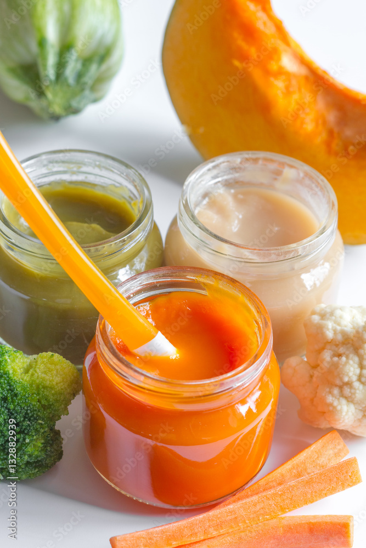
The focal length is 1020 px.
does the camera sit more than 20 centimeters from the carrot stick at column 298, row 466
yes
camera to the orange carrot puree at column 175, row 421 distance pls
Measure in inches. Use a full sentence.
The range from the camera to the orange carrot puree at column 175, row 421 is 12.2 inches.
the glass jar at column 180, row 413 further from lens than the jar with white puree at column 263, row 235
no
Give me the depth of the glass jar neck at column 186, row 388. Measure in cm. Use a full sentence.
Seen from the camera, the glass jar neck at column 186, row 388 lies at a depth of 30.2 centimeters.
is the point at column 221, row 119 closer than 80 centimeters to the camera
yes
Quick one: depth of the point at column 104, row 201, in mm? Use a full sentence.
The distance from the camera to the point at column 104, row 201 is 380 millimeters.
